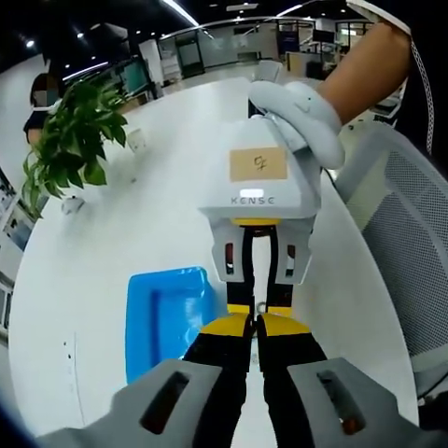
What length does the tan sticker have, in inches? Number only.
1.0
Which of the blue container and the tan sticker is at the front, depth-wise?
tan sticker
